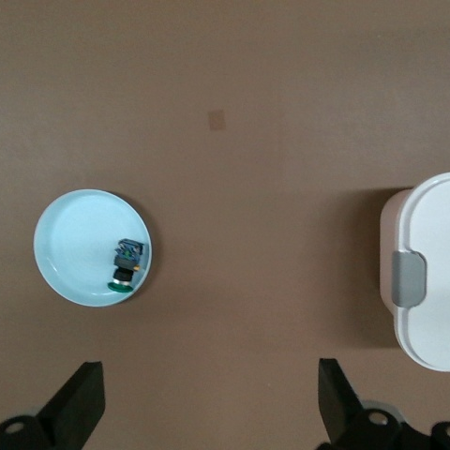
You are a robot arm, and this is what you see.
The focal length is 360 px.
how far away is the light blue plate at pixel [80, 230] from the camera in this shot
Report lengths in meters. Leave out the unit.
0.577

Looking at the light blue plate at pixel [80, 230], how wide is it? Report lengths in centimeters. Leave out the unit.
18.4

